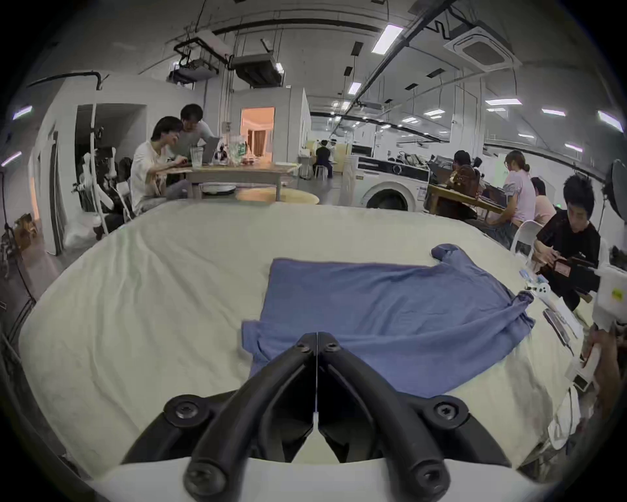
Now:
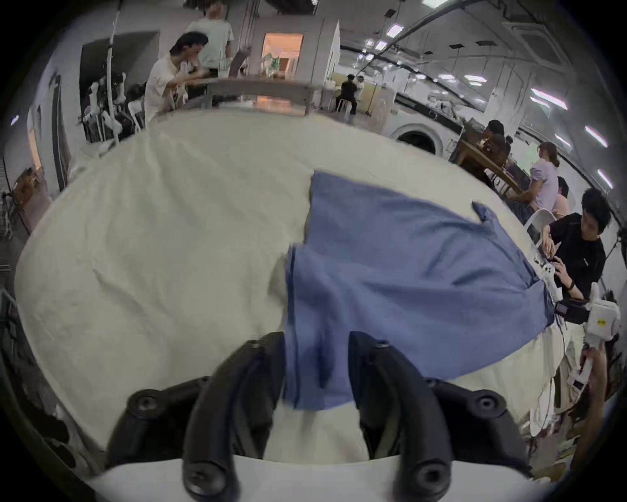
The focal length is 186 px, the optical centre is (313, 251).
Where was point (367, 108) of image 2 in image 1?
[341, 169]
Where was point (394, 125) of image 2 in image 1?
[362, 189]
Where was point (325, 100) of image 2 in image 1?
[303, 168]
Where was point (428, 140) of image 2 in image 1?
[399, 194]
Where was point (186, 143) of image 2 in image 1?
[158, 252]
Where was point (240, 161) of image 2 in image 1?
[200, 280]
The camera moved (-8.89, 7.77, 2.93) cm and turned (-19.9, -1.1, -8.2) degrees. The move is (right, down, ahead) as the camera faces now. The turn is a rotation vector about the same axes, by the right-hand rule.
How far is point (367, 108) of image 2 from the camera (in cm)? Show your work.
Match in image 1: (341, 169)
Lens distortion: too large to triangulate
Depth ~ 504.5 cm
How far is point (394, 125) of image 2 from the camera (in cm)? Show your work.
Match in image 1: (362, 189)
Lens distortion: too large to triangulate
Depth ~ 99.2 cm
